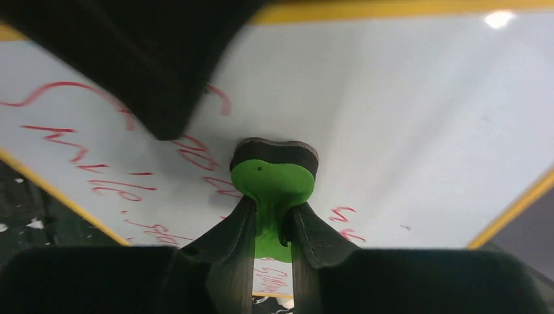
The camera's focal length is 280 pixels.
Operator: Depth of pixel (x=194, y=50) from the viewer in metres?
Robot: From the lens, pixel (x=194, y=50) is about 0.082 m away.
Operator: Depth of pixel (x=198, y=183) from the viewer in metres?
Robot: From the lens, pixel (x=198, y=183) is about 0.161 m away.
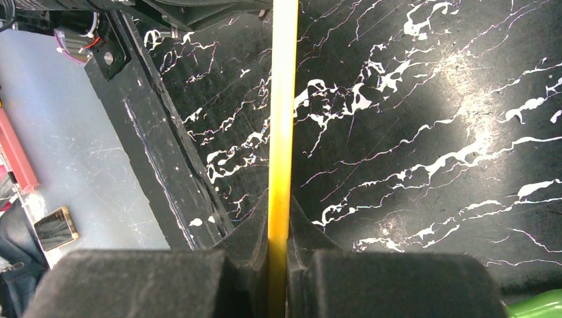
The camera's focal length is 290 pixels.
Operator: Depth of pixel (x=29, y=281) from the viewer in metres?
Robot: From the lens, pixel (x=29, y=281) is about 0.868 m away.
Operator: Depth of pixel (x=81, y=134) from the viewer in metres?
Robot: From the lens, pixel (x=81, y=134) is about 0.556 m away.
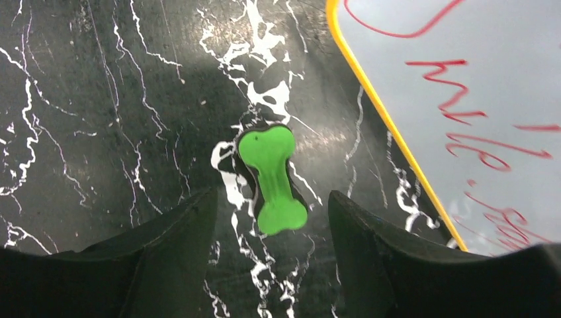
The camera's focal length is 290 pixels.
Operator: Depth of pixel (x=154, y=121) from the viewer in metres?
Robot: From the lens, pixel (x=154, y=121) is about 0.183 m away.
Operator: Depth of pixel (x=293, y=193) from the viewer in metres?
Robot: From the lens, pixel (x=293, y=193) is about 0.192 m away.
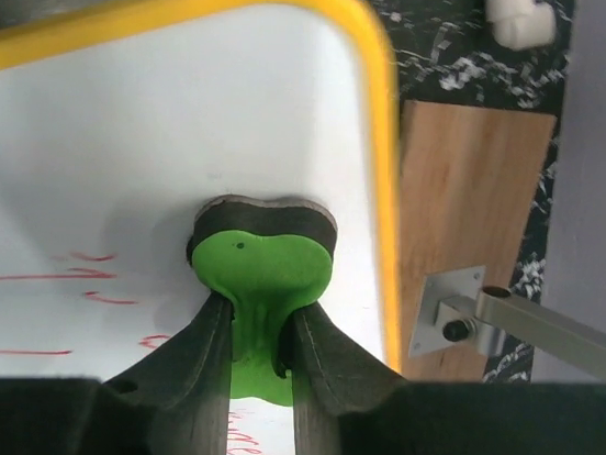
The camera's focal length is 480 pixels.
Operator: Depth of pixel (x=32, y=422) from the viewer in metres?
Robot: From the lens, pixel (x=32, y=422) is about 0.031 m away.
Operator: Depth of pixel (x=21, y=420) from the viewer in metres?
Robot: From the lens, pixel (x=21, y=420) is about 0.031 m away.
